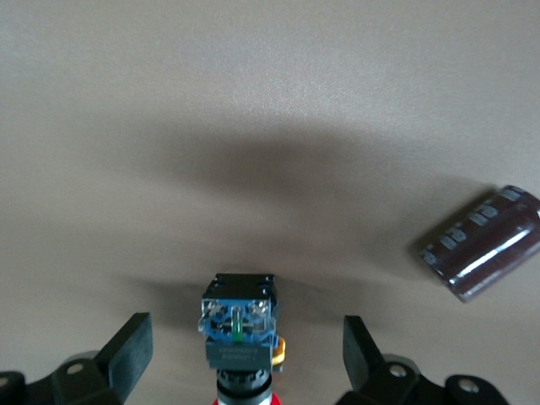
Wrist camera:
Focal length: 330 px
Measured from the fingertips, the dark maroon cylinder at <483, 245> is 113 mm away.
